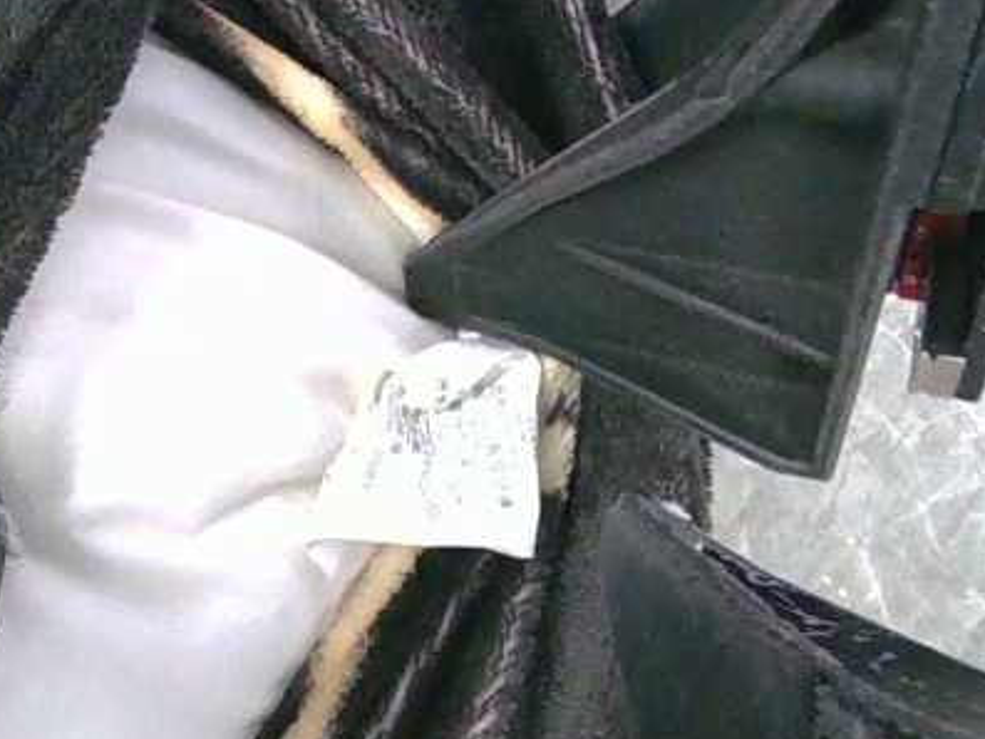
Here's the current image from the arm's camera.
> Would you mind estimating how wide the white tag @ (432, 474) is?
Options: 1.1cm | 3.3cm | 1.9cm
3.3cm
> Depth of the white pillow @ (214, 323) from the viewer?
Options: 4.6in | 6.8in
6.8in
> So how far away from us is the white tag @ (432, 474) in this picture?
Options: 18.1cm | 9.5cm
18.1cm
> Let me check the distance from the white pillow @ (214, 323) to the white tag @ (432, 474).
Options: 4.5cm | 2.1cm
4.5cm
